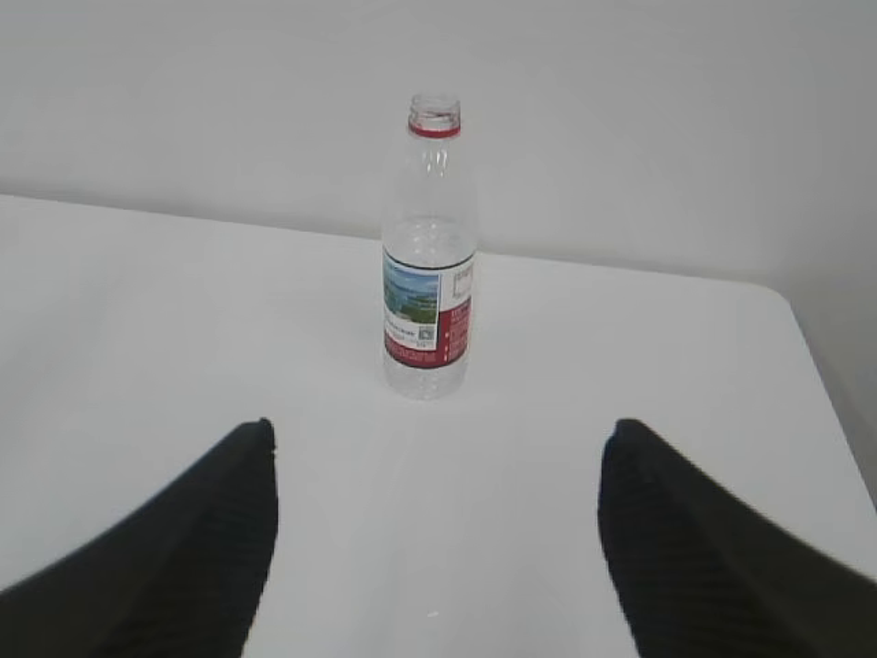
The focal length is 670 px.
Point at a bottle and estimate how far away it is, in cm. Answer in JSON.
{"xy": [430, 236], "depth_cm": 41.7}
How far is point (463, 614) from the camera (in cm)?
37.8
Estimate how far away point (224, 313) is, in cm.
57.0
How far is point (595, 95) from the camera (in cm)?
56.9
